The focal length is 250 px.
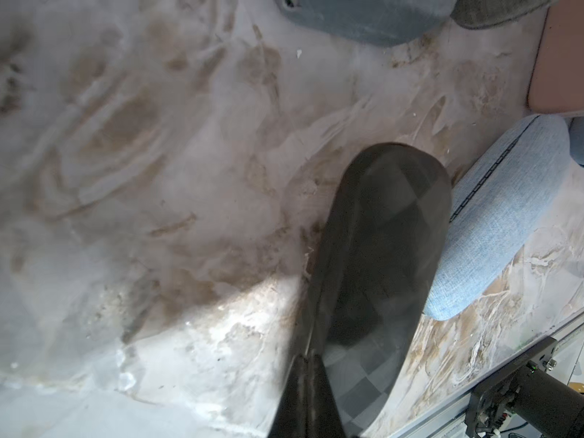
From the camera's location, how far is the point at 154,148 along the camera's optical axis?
9.4 centimetres

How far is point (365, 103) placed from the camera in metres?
0.125

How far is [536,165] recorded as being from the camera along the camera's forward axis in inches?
5.56

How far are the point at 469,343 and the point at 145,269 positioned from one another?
11.46 inches

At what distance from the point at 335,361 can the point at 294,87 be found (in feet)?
0.382

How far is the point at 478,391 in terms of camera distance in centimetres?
26.0

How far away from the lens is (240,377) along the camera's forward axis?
0.429ft

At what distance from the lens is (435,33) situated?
0.132 m

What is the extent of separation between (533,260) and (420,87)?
0.837ft

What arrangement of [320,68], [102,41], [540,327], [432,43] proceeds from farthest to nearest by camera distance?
1. [540,327]
2. [432,43]
3. [320,68]
4. [102,41]

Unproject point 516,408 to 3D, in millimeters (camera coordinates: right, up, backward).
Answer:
(296, -233, -295)

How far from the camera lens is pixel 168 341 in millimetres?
111

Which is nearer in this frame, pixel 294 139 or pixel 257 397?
pixel 294 139

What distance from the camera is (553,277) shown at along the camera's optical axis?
0.960ft

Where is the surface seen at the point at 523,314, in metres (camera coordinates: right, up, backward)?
(0.284, -0.110, -0.278)

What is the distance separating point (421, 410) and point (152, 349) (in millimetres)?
250

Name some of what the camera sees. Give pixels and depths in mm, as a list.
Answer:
- case (380, 246): 104 mm

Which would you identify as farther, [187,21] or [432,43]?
[432,43]
